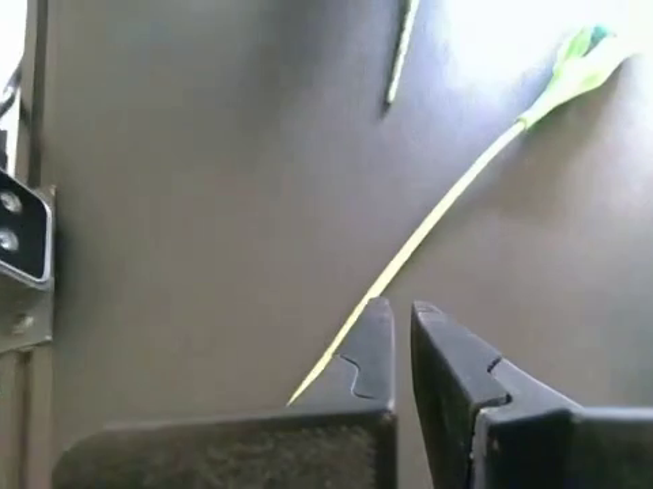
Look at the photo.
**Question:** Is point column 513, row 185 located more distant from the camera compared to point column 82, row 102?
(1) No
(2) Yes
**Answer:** (1) No

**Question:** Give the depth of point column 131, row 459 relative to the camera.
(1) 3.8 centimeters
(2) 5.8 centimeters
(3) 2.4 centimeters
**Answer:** (1) 3.8 centimeters

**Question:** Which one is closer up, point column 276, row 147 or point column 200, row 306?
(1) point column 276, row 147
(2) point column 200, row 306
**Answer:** (2) point column 200, row 306

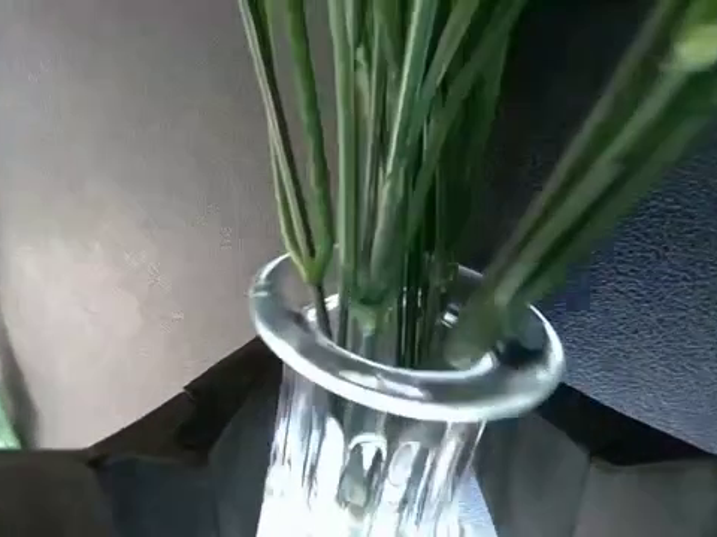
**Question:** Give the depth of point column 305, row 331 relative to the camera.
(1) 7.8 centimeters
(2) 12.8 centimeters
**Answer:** (1) 7.8 centimeters

